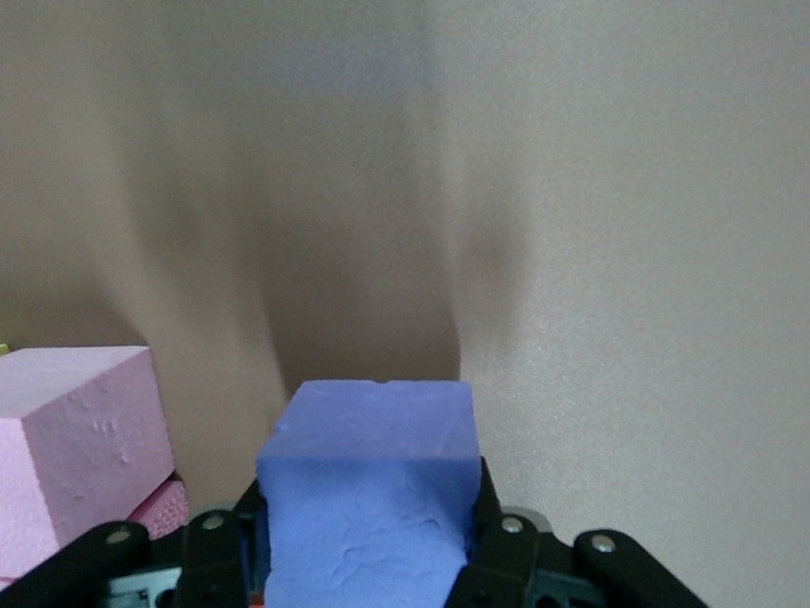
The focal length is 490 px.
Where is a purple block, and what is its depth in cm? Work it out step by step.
Position in the image: (370, 465)
Opposite edges: (263, 494), (476, 494)
Apparent size = 476 − 263 = 213 px
True size ≈ 5.5 cm
Distance from the camera = focal length × true size / apparent size = 490 × 5.5 / 213 = 12.7 cm
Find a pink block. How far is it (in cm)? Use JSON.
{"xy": [85, 450], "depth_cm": 17.0}
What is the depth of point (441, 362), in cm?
19.3
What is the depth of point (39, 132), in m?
0.181
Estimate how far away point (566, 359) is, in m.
0.187
